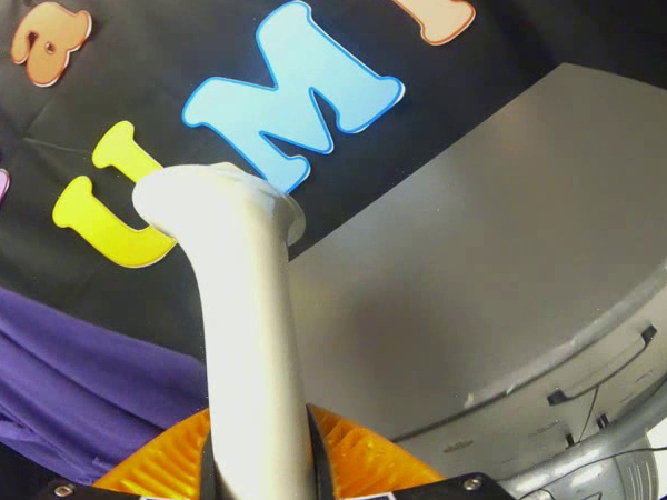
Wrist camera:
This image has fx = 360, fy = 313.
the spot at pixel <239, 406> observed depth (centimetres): 10
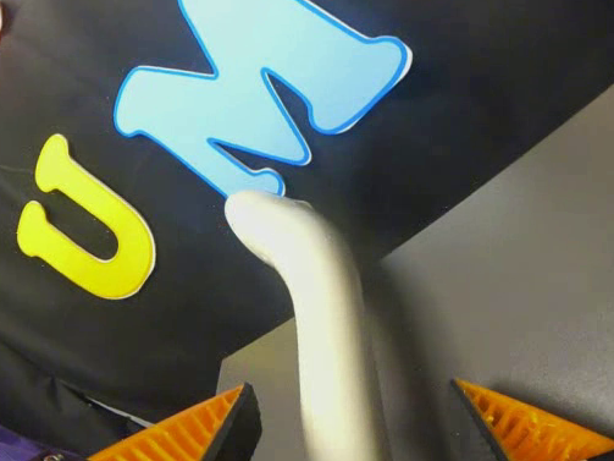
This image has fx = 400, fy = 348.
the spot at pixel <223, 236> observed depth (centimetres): 59
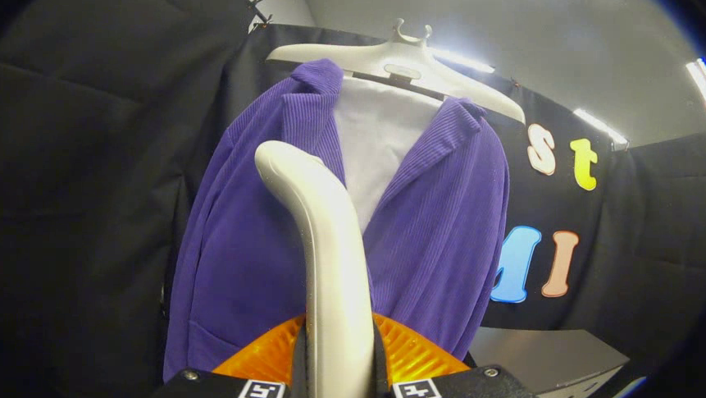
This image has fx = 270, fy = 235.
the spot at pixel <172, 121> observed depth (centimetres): 69
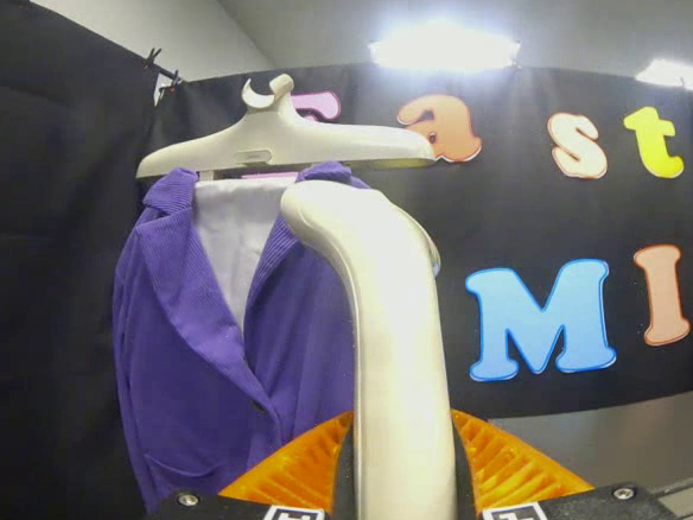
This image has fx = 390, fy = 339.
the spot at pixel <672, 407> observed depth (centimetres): 47
